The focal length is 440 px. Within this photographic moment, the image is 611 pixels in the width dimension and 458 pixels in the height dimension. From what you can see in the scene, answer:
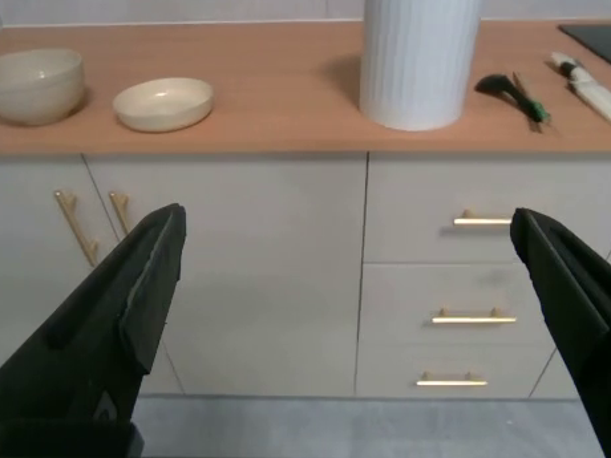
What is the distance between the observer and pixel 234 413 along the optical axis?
1045 millimetres

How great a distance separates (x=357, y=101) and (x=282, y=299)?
0.348 metres

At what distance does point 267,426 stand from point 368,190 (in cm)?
68.4

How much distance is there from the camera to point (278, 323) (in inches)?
31.02

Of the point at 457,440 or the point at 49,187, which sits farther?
the point at 457,440

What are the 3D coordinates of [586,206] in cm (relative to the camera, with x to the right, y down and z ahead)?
(39.8, -3.2, 60.0)

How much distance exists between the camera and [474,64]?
708mm

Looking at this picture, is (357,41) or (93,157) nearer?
(93,157)

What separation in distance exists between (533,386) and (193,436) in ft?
2.540

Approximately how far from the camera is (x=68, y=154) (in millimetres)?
575

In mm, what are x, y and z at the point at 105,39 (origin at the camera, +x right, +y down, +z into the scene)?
(-412, -392, 908)

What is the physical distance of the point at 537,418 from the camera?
98.2 centimetres

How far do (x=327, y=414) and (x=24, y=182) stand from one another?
776mm

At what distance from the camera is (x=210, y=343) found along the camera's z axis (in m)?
0.843

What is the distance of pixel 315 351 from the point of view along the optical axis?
0.836 m

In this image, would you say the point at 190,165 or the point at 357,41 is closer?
the point at 190,165

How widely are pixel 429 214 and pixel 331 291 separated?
8.41 inches

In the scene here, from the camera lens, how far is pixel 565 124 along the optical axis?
55.1 centimetres

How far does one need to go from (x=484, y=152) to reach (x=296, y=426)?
76.3cm

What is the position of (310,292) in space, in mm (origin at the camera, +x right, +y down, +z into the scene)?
(9, 107, 730)

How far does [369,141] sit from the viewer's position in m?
0.529
